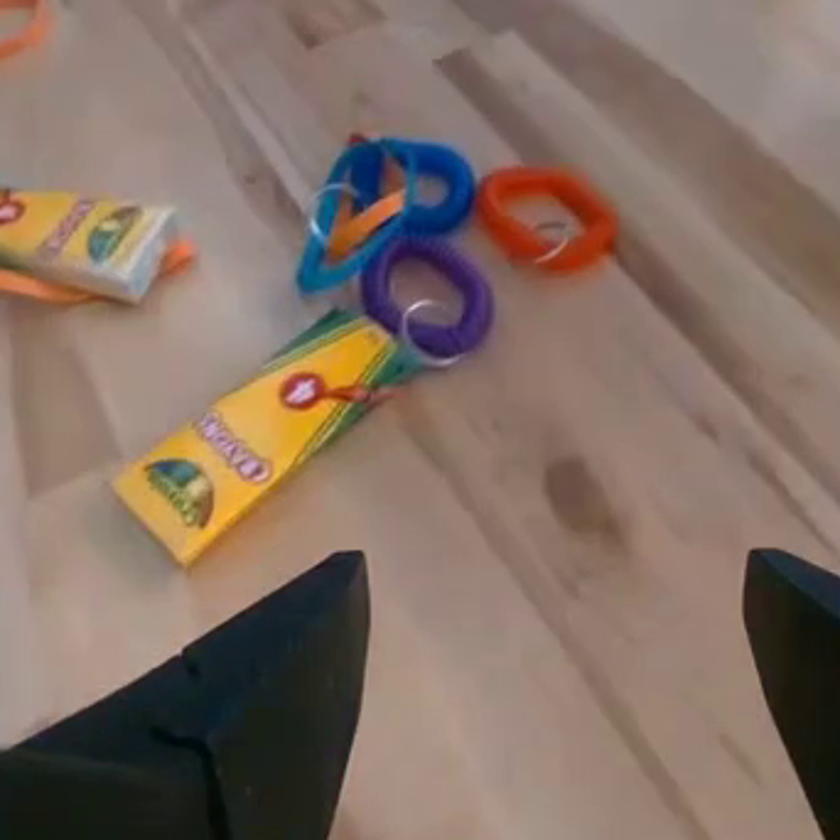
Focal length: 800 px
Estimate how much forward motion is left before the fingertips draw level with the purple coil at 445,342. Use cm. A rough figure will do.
17 cm
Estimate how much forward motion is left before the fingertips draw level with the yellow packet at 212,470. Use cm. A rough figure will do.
12 cm
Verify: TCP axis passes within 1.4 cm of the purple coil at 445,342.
no
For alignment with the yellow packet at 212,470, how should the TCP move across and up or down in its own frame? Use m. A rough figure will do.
0.10 m to the left, 0.04 m down
